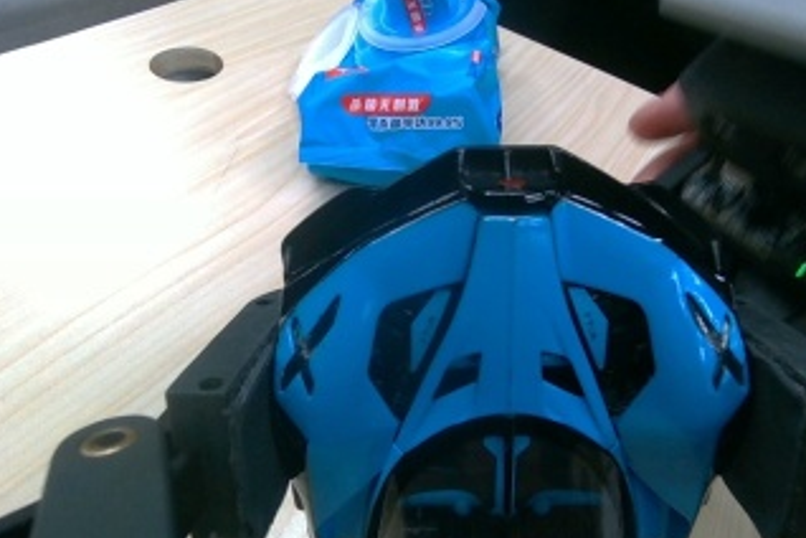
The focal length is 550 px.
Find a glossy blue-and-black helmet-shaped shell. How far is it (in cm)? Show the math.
Pixel: (510, 361)
Endpoints: (275, 366), (746, 366)
Size in the image = 746 - 275 = 471 px
Physical size: about 6.3 cm
Depth = focal length * physical size / size in the image = 550 * 6.3 / 471 = 7.4 cm
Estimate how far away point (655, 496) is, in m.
0.074
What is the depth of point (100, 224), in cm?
28.6
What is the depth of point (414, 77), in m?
0.294
